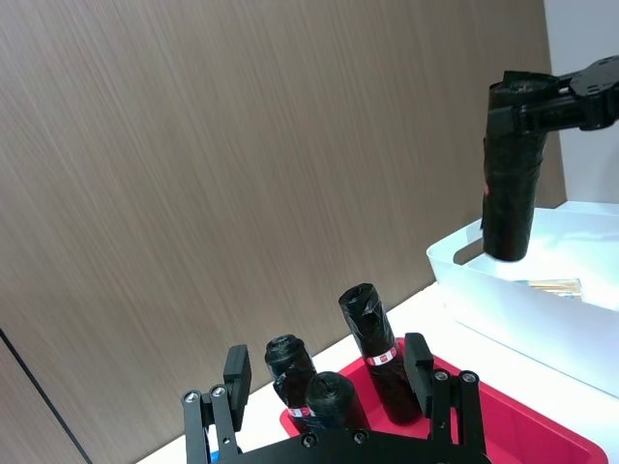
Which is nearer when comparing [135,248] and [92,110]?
[92,110]

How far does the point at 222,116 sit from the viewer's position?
0.504 m

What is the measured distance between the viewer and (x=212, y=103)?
496 millimetres

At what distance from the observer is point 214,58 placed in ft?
1.607

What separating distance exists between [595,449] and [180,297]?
45.3 centimetres

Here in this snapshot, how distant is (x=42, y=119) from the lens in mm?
420

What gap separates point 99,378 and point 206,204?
257mm

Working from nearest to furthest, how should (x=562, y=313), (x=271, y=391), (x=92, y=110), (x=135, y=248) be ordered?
(x=562, y=313) → (x=92, y=110) → (x=135, y=248) → (x=271, y=391)

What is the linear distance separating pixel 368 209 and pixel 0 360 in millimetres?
518

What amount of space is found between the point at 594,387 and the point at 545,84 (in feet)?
1.090

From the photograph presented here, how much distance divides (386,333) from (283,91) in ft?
1.152

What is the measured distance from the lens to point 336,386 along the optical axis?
0.928 feet

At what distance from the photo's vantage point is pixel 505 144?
29.5 cm

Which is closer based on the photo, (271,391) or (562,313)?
(562,313)

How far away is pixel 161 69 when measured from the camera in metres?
0.466

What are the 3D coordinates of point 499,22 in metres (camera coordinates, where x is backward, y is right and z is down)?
(-0.689, 0.344, -0.373)

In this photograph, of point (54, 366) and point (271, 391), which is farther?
point (271, 391)

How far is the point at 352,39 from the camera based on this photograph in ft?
1.872

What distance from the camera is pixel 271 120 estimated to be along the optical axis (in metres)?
0.533

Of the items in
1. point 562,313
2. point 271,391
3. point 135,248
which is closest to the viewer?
point 562,313

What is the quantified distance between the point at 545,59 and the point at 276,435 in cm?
83.2

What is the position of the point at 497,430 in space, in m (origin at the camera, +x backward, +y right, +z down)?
(-0.361, 0.178, 0.195)

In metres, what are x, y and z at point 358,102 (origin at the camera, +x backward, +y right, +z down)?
(-0.588, 0.073, -0.192)
